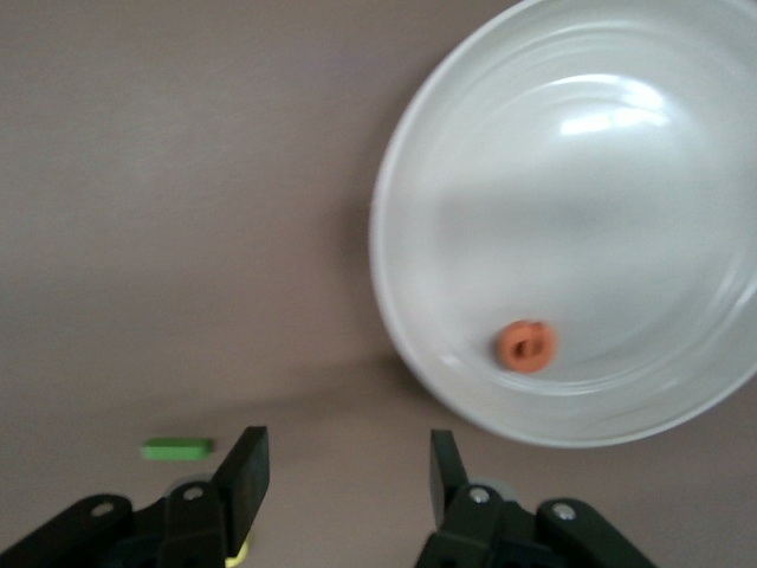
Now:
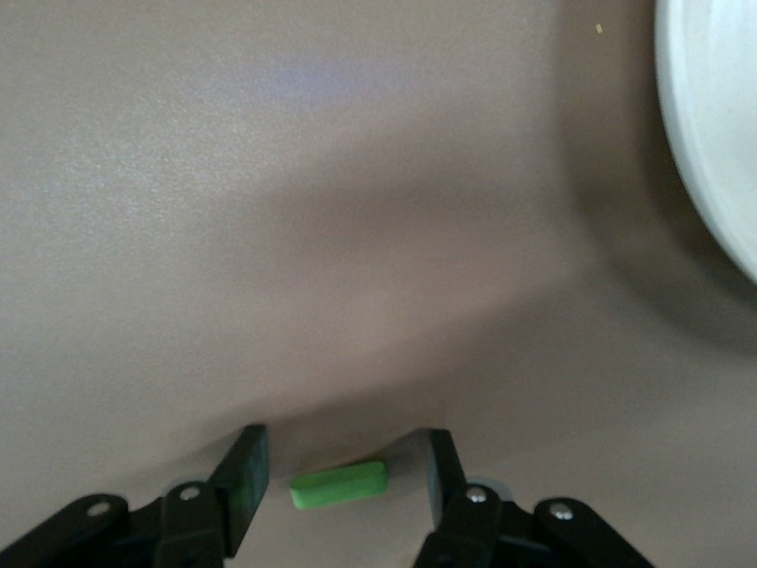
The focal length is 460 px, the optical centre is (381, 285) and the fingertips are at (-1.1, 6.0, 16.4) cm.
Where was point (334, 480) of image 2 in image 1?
[173, 445]
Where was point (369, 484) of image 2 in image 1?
[194, 452]
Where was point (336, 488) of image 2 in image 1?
[172, 450]
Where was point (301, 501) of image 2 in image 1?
[149, 454]
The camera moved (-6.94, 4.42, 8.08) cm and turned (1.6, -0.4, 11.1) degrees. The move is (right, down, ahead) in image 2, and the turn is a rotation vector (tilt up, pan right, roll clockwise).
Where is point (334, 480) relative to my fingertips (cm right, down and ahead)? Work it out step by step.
Match in image 1: (173, 445)
Lens distortion: small
Corrected for the turn = (173, 445) rotated by (-1.6, 0.4, -11.1) degrees = (211, 496)
Disparity in x = 211 − 334 = -123 px
Pixels from centre = 211 − 381 = -170 px
Depth = (focal length × move right − pixels from centre × move ahead) / disparity = (460 × (-6.94) − (-170) × 8.08) / (-123) = (-3192.4 − (-1373.6)) / (-123) = -1818.8 / (-123) = 14.8 cm
Right of the camera = (x − centre x) × depth / focal length = (334 − 381) × 14.8 / 460 = -1.5 cm
Down from the camera = (y − centre y) × depth / focal length = (480 − 285) × 14.8 / 460 = 6.3 cm
Offset = (right, down, depth) − fingertips = (-1.5, 6.3, 14.8) − (-1.1, 6.0, 16.4) = (-0.4, 0.3, -1.6) cm
Is that point where the fingertips would close? yes
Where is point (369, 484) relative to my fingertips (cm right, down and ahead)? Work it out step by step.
Match in image 1: (194, 452)
Lens distortion: small
Corrected for the turn = (194, 452) rotated by (-1.6, 0.4, -11.1) degrees = (233, 499)
Disparity in x = 233 − 369 = -136 px
Pixels from centre = 233 − 381 = -148 px
Depth = (focal length × move right − pixels from centre × move ahead) / disparity = (460 × (-6.94) − (-148) × 8.08) / (-136) = (-3192.4 − (-1195.84)) / (-136) = -1996.56 / (-136) = 14.7 cm
Right of the camera = (x − centre x) × depth / focal length = (369 − 381) × 14.7 / 460 = -0.4 cm
Down from the camera = (y − centre y) × depth / focal length = (484 − 285) × 14.7 / 460 = 6.4 cm
Offset = (right, down, depth) − fingertips = (-0.4, 6.4, 14.7) − (-1.1, 6.0, 16.4) = (0.7, 0.4, -1.7) cm
Is that point where the fingertips would close? yes
